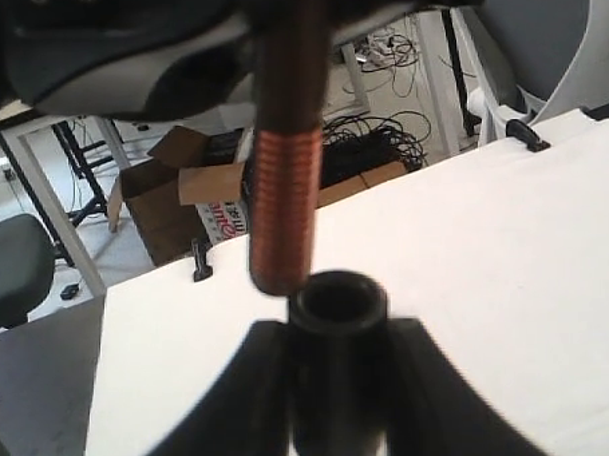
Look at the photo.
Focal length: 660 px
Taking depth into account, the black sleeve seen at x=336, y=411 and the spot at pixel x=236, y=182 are 1920 millimetres apart.
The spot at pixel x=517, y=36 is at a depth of 1101 millimetres.
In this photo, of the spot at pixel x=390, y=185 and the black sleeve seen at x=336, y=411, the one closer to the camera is the black sleeve seen at x=336, y=411.
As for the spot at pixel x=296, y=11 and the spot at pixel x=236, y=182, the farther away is the spot at pixel x=236, y=182.
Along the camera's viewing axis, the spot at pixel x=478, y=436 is 80 millimetres out.
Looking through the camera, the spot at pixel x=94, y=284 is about 2022 millimetres away.
